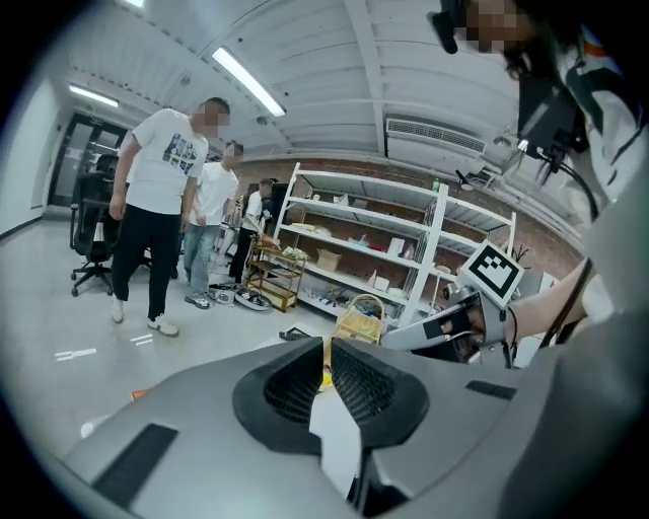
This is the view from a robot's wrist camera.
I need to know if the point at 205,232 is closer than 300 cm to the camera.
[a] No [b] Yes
[b]
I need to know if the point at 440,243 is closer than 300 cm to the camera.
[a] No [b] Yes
[b]
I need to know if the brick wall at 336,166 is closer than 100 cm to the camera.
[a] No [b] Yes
[a]
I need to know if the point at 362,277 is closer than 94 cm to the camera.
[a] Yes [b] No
[b]
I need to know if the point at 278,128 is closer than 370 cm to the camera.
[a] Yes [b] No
[a]
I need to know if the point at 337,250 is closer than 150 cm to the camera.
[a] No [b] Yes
[a]
